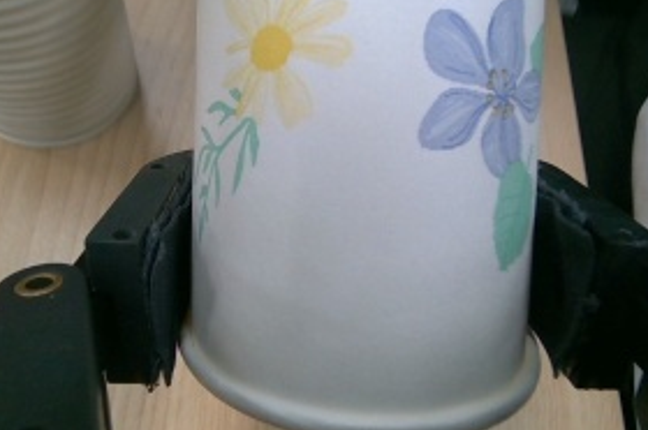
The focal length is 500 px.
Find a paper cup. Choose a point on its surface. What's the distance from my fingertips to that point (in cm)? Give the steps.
Where the fingertips would meet: at (338, 189), depth: about 11.2 cm
Paper cup: at (359, 340), depth: about 6.6 cm
Ahead = object depth - fingertip depth = 6.6 - 11.2 = -4.6 cm
Right of the fingertips: about -0.1 cm
Down from the fingertips: about 1.9 cm
Distance = sqrt(ahead^2 + right^2 + down^2) = sqrt((-4.6)^2 + (-0.1)^2 + 1.9^2) = 5.0 cm
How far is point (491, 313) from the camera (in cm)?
6.9
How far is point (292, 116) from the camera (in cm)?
6.5
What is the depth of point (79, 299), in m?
0.07
